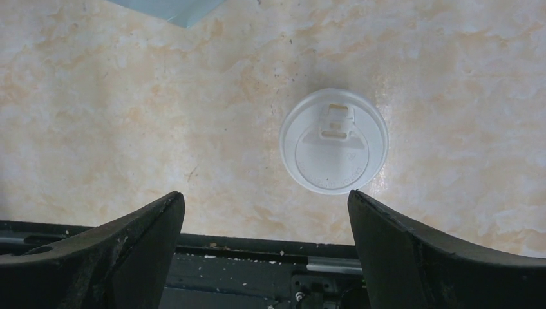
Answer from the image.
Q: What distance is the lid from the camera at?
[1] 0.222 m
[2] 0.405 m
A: [1]
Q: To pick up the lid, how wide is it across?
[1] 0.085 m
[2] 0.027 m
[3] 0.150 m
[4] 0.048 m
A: [1]
